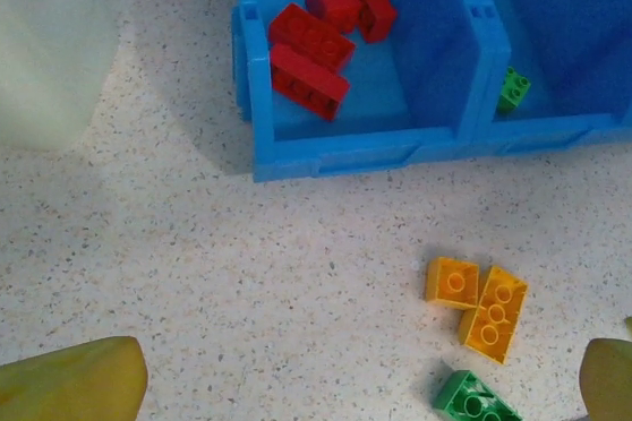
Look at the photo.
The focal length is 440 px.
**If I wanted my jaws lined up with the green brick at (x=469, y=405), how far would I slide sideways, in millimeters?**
Roughly 73 mm right.

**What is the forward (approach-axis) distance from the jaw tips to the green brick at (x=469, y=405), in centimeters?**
13.2 cm more.

